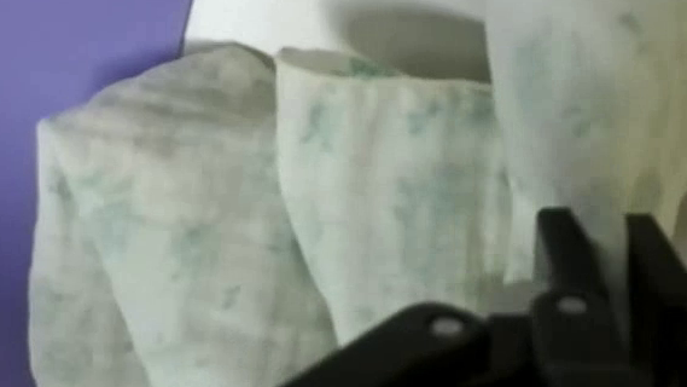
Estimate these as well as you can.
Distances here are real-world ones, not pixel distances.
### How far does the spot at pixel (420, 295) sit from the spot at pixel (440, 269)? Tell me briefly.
7 mm

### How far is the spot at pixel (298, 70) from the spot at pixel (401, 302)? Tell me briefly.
Best guess: 54 mm.

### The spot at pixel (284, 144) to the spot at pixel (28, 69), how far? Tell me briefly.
~72 mm

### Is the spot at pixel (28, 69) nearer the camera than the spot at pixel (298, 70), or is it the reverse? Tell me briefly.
Pretty sure it's the spot at pixel (298, 70).

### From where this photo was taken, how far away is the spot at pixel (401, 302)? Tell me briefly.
About 180 mm from the camera.

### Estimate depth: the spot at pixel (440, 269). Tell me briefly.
Maybe 178 mm.

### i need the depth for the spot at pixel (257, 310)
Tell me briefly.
Approximately 192 mm.

